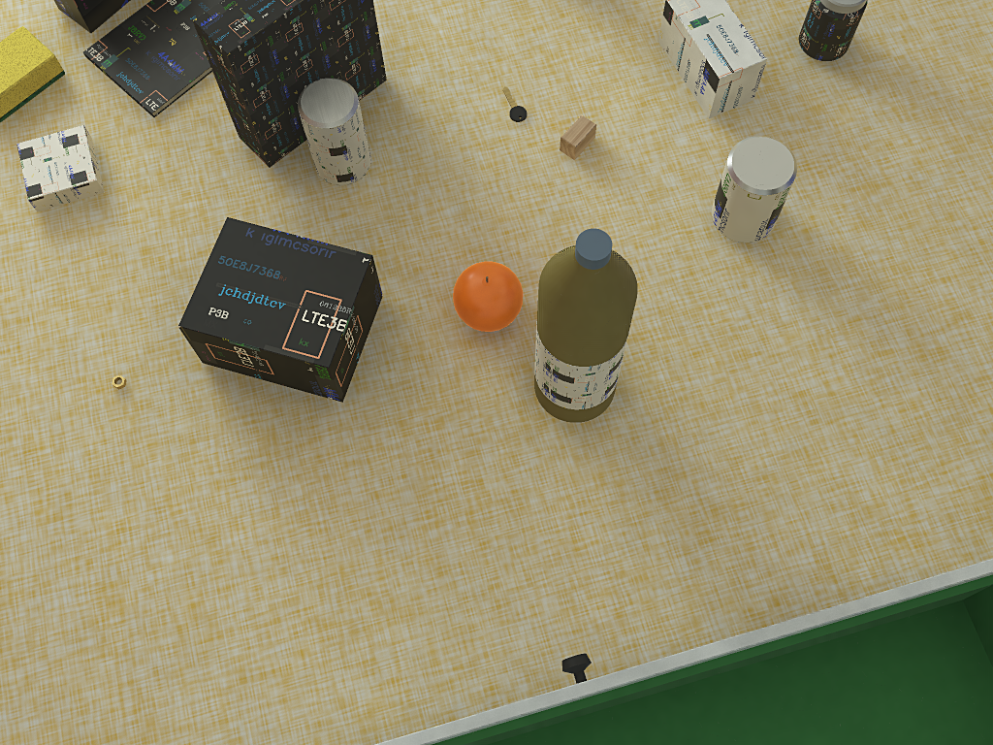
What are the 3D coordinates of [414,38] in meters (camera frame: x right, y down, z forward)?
(-0.102, -0.416, 1.374)

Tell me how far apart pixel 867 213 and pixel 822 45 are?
0.218 m

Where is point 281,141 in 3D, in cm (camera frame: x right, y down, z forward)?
(-25.0, -26.9, 128.3)

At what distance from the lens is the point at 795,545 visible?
1.124 meters

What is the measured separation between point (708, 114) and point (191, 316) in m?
0.647

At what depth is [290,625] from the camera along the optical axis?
110.1 cm

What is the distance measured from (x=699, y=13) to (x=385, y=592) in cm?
75.0

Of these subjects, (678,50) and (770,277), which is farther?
(678,50)

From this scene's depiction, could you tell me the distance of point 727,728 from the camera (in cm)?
104.4

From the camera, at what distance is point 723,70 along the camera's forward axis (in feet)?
4.115

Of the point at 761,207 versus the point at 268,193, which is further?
the point at 268,193

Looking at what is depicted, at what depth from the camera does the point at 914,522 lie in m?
1.131

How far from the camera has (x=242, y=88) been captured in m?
1.167

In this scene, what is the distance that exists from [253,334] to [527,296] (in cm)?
30.8

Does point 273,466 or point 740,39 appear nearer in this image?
point 273,466

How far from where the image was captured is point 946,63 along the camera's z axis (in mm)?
1347

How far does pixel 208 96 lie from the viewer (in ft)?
4.413
